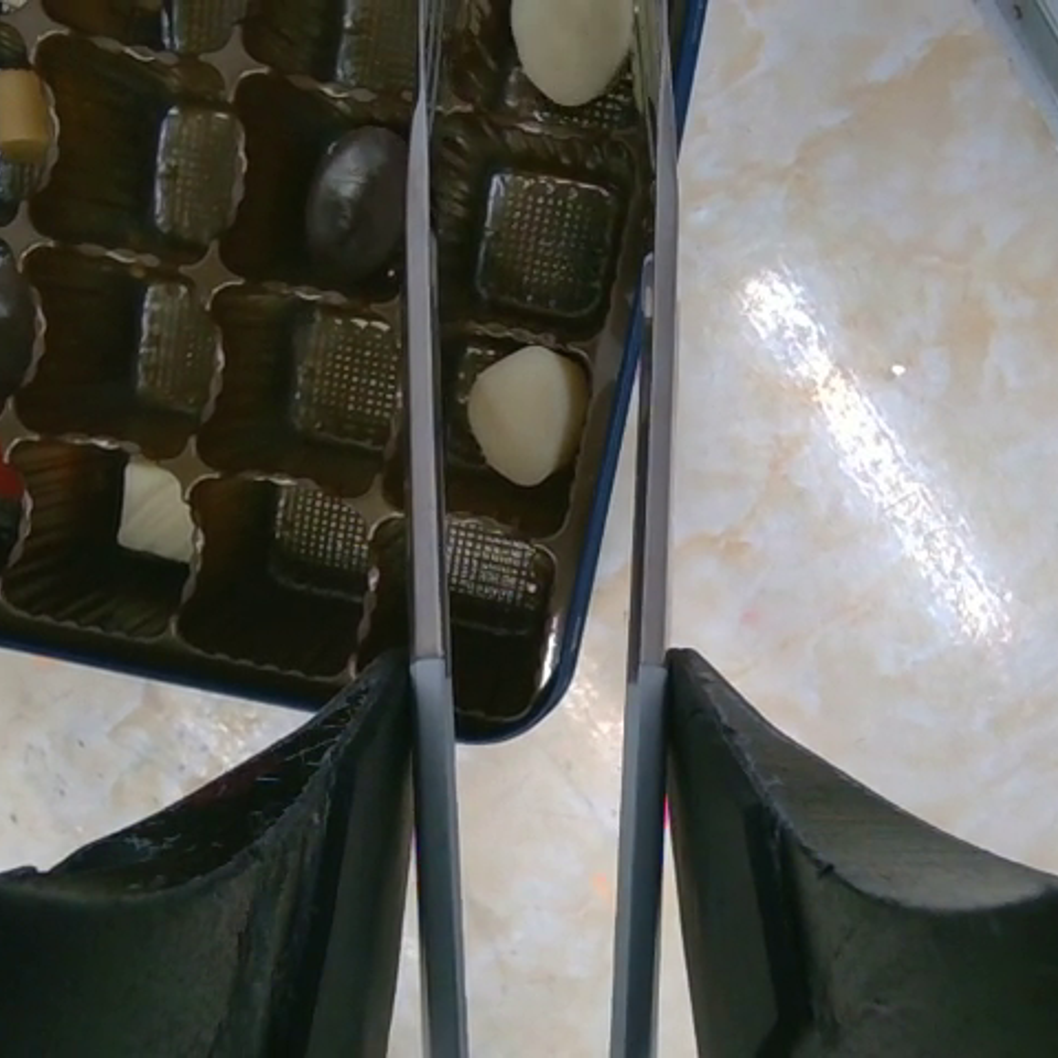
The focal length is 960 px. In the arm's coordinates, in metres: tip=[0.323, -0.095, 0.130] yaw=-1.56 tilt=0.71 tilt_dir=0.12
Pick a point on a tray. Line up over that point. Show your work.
Tray: pixel (217, 358)
Where the gripper would land: (577, 584)
Gap right in the image ~ -0.082 m
Gap up in the image ~ 0.048 m
Image right, in the arm's axes = (cos(yaw), sin(yaw)) = (cos(-1.56), sin(-1.56)) = (0.011, -1.000)
Image up, in the arm's axes = (-sin(yaw), cos(yaw)) = (1.000, 0.011)
Move = gap right * image right + gap up * image up = -0.082 * (0.011, -1.000) + 0.048 * (1.000, 0.011) = (0.047, 0.083) m
Goal = tip + move = (0.323, -0.095) + (0.047, 0.083) = (0.370, -0.012) m
Length of the move = sqrt(0.047**2 + 0.083**2) = 0.095 m
Lined up before the move (within 0.02 m)? 0.095 >= 0.02, so no
